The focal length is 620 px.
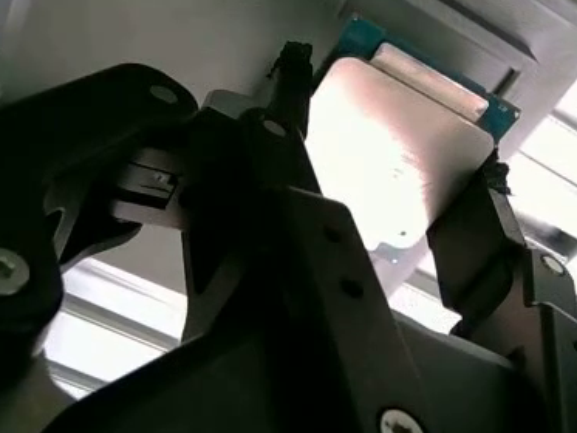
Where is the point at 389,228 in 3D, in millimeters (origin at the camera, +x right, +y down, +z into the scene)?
(25, 3, 149)

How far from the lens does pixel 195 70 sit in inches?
6.84

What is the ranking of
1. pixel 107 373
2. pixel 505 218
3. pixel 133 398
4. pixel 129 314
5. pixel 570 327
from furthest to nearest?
1. pixel 107 373
2. pixel 129 314
3. pixel 505 218
4. pixel 570 327
5. pixel 133 398

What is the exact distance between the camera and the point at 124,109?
0.101 meters

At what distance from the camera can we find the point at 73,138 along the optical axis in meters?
0.091

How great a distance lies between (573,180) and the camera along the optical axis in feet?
0.638

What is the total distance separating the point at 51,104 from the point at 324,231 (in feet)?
0.150

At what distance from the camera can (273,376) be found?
0.243 feet

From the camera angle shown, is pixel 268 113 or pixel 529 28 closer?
pixel 268 113

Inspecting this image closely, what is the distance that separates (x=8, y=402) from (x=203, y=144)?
5.4 centimetres

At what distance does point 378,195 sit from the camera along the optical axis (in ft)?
0.472

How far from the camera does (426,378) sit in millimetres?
80

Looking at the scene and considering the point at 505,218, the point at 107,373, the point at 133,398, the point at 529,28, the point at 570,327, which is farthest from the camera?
the point at 107,373

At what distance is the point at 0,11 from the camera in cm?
15.9

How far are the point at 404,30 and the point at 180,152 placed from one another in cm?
7.5

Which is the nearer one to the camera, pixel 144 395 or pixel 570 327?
pixel 144 395

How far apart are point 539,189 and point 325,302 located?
0.147 meters

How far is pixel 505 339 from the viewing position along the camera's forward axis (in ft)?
0.334

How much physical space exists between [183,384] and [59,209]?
0.123ft

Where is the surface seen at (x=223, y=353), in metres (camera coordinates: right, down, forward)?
(-0.007, 0.016, 0.074)

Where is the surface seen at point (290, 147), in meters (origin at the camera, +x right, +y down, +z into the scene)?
(0.000, -0.012, 0.105)

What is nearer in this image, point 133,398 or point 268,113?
point 133,398
